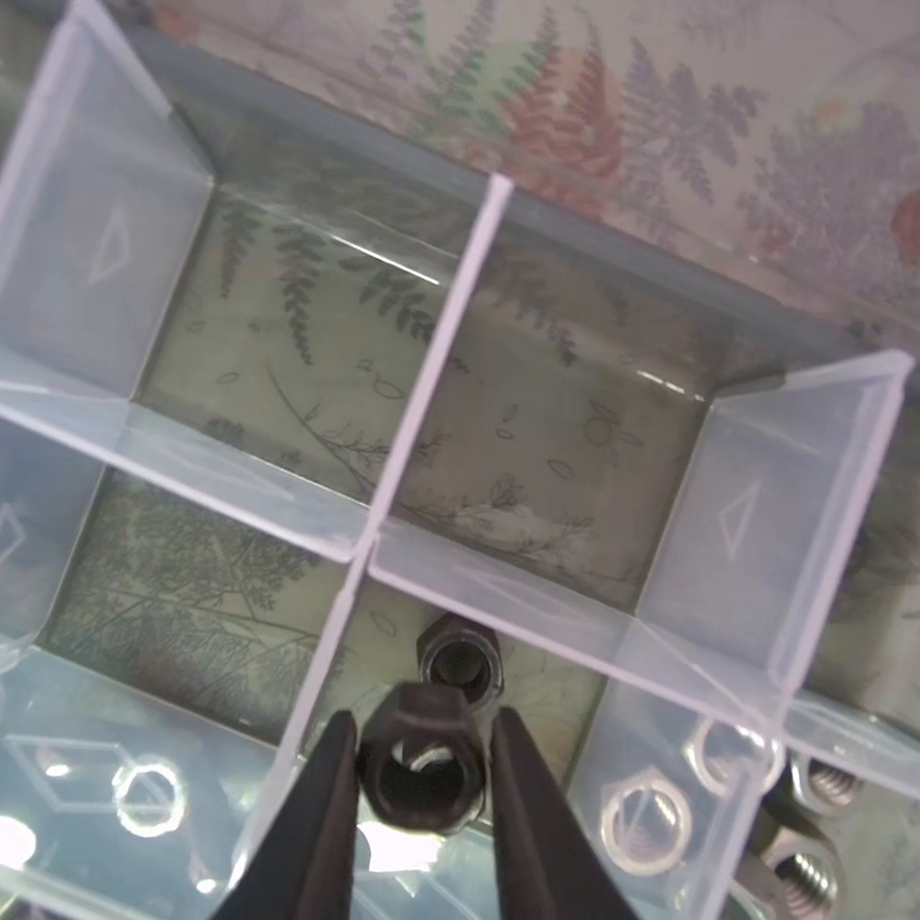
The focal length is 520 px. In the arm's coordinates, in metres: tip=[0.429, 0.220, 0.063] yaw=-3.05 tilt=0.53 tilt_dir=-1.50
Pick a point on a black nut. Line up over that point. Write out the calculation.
Black nut: pixel (419, 758)
Going straight down, the gripper lands at: (418, 744)
Offset right in the picture ≈ 0.000 m
Offset up in the picture ≈ 0.000 m
Picture right, in the arm's axes = (cos(yaw), sin(yaw)) = (cos(-3.05), sin(-3.05)) = (-0.996, -0.091)
Picture up, in the arm's axes = (-sin(yaw), cos(yaw)) = (0.091, -0.996)
Move = offset right · picture right + offset up · picture up = 0.000 · (-0.996, -0.091) + 0.000 · (0.091, -0.996) = (0.000, 0.000) m
Goal = tip + move = (0.429, 0.220) + (0.000, 0.000) = (0.429, 0.220) m
Distance to move = √(0.000² + 0.000²) = 0.000 m
Already lined up (within 0.02 m)? 0.000 < 0.02, so yes
